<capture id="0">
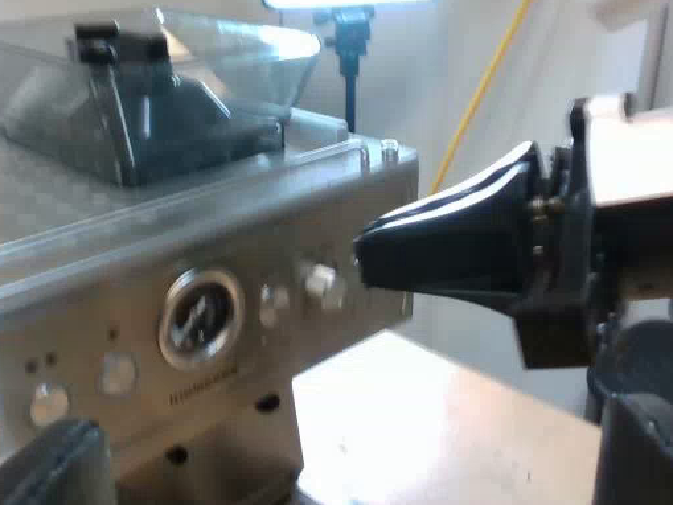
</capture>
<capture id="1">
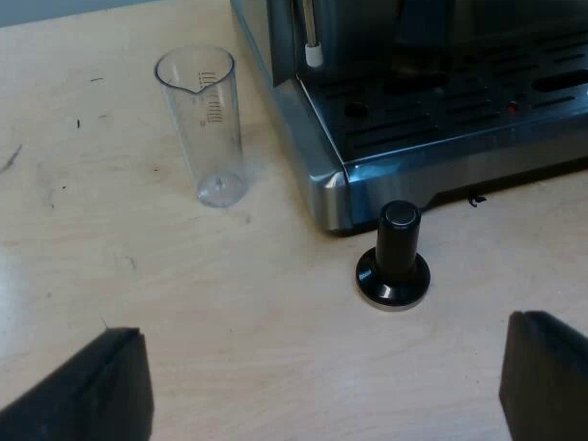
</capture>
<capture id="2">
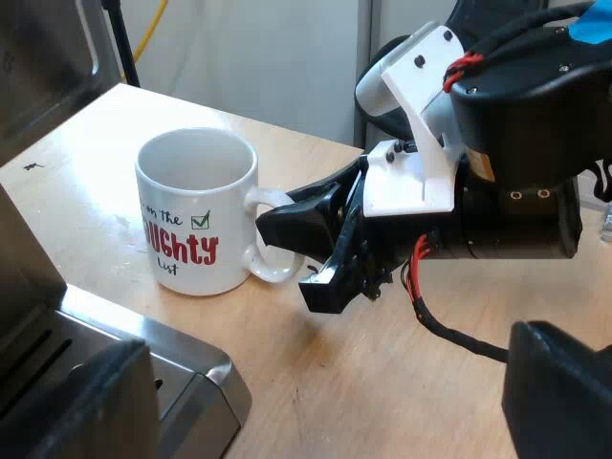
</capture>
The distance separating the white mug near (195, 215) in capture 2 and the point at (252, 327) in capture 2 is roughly 94 mm.
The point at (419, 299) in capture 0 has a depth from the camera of 1687 mm.
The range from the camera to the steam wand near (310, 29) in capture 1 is 421 mm.
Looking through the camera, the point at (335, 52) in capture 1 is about 456 mm away.
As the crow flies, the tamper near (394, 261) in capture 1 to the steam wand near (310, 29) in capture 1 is 179 mm.
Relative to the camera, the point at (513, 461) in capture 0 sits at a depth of 707 mm.
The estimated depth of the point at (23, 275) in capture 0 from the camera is 291 mm.
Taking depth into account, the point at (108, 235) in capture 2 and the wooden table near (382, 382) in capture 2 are 253 mm apart.
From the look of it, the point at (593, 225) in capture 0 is 242 mm from the camera.
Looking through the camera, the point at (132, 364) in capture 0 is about 329 mm away.
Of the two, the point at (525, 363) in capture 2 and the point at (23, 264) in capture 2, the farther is the point at (23, 264) in capture 2.
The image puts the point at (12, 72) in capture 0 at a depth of 416 mm.
